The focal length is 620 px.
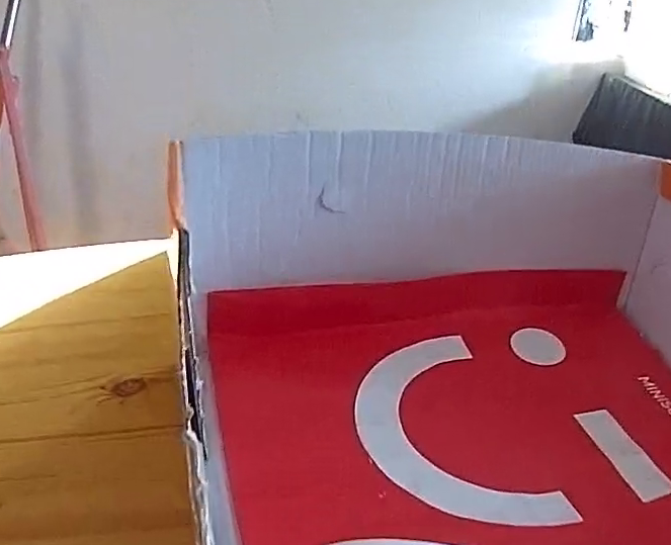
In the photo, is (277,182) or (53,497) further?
(277,182)

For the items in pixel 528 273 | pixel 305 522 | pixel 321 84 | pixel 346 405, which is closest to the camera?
pixel 305 522

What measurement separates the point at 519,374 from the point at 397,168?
0.395 ft

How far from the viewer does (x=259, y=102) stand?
1.214 m

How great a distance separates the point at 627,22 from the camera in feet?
3.998

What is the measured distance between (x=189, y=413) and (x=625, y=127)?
4.090 ft

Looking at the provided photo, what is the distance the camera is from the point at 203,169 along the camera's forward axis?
0.272 metres

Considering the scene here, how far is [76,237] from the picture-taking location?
1274mm

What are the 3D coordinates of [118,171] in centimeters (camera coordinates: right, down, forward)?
(-44.6, -22.4, 122.7)

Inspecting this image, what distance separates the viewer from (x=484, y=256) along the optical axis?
13.06 inches

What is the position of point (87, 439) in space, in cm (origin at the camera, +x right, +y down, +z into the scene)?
(-11.1, 6.8, 25.3)

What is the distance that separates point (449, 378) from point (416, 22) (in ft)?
3.458

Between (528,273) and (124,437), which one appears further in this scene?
(528,273)

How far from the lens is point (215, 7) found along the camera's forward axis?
3.639 ft

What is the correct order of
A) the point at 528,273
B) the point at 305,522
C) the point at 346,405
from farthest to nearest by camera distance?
the point at 528,273 → the point at 346,405 → the point at 305,522

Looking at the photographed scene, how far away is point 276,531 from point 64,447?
0.109m

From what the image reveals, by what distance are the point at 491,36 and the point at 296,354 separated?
1109mm

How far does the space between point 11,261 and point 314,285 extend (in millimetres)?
237

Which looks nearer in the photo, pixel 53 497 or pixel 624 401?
pixel 53 497

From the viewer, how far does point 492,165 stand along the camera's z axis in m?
0.312

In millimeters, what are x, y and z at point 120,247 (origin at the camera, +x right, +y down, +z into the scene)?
(-149, -23, 417)

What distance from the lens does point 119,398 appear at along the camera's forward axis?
27.8cm

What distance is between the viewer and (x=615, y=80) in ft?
4.026
